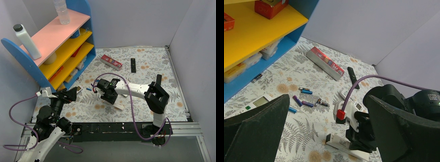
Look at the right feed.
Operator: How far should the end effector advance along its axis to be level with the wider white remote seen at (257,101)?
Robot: Approximately 0.105m
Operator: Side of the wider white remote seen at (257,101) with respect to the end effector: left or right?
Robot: Left
